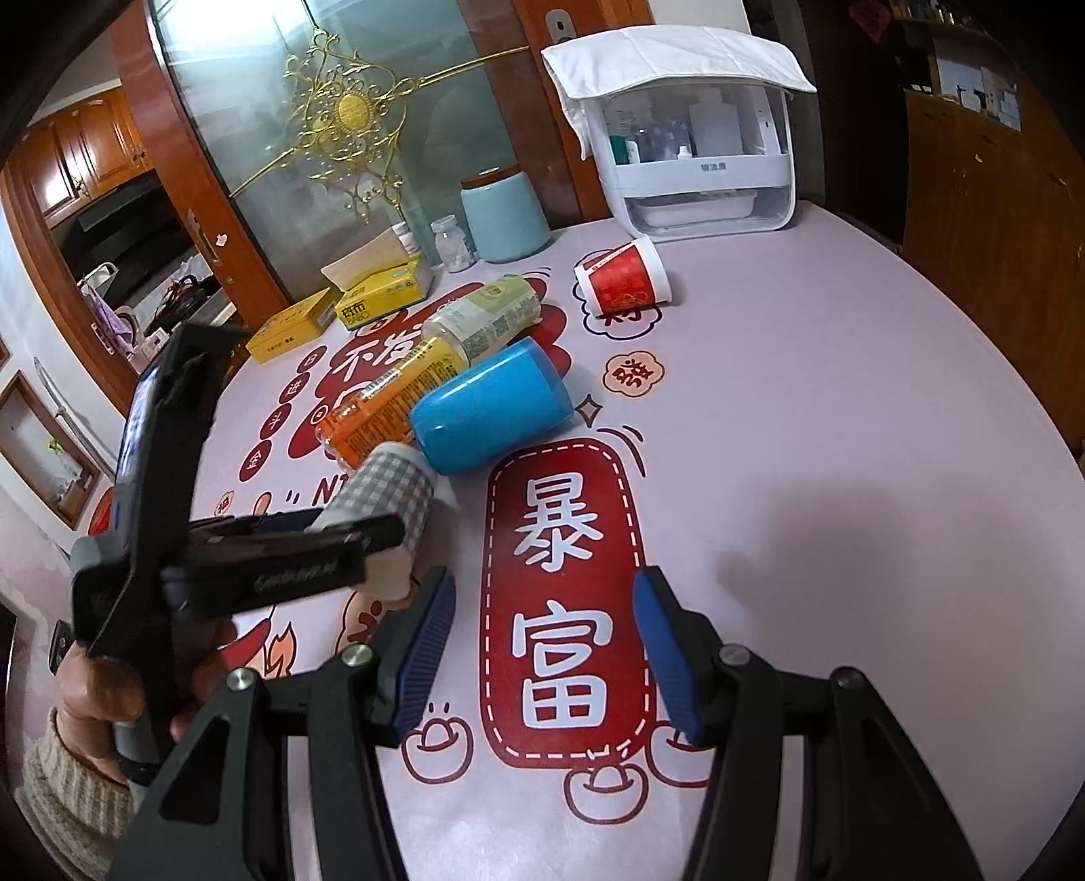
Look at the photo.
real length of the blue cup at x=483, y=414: 0.102m.
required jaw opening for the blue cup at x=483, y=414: 0.061m.
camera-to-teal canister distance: 0.482m.
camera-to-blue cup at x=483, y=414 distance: 0.264m.
